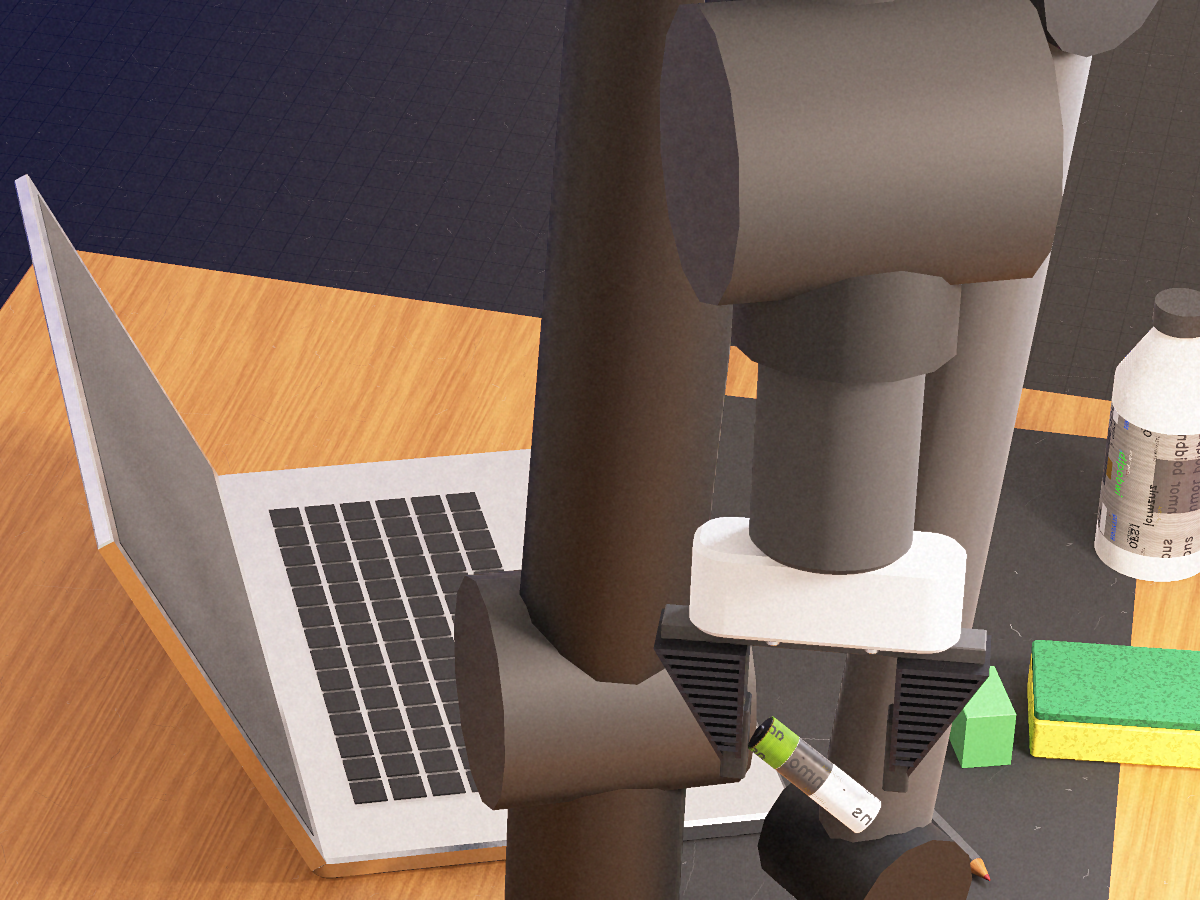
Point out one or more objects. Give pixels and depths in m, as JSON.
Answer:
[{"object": "battery", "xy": [814, 775], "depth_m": 1.482}, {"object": "bottle", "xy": [1155, 450], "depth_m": 2.198}]

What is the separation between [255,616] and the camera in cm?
215.0

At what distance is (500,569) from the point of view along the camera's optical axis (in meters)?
2.200

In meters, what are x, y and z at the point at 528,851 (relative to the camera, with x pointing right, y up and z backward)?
(-0.031, -0.172, -1.822)

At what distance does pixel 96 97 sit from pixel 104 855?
8.138 ft

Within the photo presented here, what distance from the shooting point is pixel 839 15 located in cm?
136.1

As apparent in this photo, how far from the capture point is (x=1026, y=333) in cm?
172.4

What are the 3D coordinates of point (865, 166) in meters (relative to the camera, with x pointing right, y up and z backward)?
(0.084, 0.090, -1.344)

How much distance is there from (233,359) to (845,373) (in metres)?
1.052

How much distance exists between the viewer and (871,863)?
71.57 inches

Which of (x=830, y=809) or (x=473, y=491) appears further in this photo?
(x=473, y=491)

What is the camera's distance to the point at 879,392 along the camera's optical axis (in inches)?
55.17

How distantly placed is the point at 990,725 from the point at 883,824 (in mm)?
265

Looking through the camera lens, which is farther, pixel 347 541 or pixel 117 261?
pixel 117 261

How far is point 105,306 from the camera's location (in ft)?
7.148

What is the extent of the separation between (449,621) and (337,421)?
22.3 cm

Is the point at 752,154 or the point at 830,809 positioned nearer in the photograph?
the point at 752,154

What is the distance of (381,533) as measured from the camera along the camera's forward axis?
2.226m
